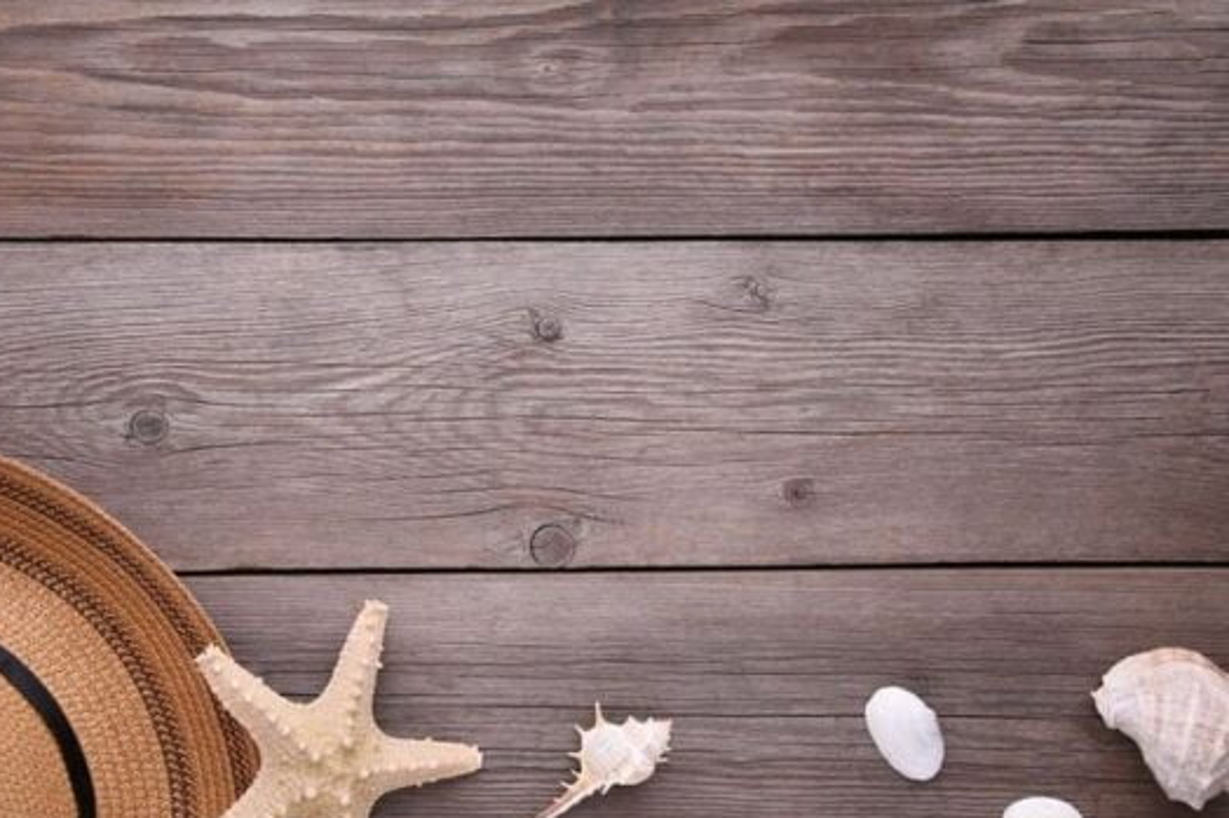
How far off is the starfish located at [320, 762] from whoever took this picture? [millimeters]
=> Close to 874 millimeters.
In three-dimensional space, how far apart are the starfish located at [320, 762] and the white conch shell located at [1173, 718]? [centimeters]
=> Close to 35.3 centimeters.
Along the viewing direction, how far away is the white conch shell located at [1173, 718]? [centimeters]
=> Roughly 91.8 centimeters.
